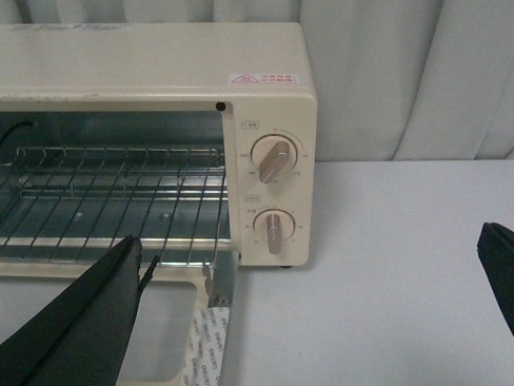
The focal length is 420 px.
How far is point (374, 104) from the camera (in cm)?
54.3
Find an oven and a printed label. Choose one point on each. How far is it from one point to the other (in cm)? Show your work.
Oven: pixel (19, 187), depth ≈ 46.6 cm
Printed label: pixel (206, 342), depth ≈ 34.7 cm
Difference across the image ≈ 25.3 cm
Depth difference = 46.6 − 34.7 = 11.9 cm
Straight-line distance = √(difference across the image² + depth difference²) = √(25.3² + 11.9²) = 28.0 cm
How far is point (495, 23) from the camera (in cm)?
45.0
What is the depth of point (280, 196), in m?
0.353
